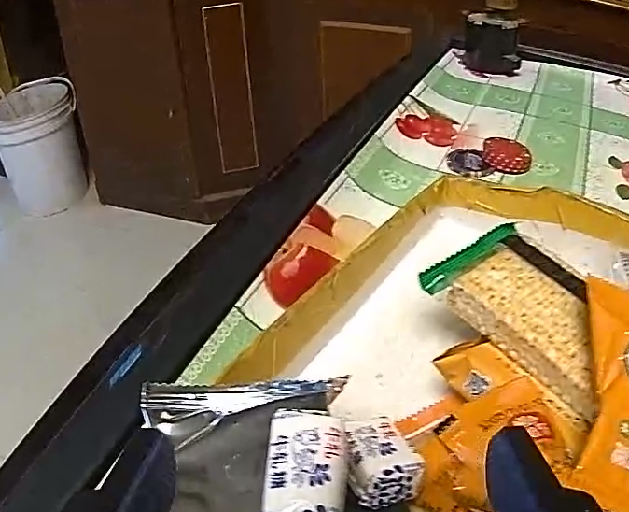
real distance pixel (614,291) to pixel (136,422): 19.8 cm
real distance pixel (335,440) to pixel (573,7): 122.2 cm
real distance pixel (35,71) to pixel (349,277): 192.9 cm
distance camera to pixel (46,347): 131.8 cm
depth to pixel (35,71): 178.7 cm
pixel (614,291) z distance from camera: 19.3 cm
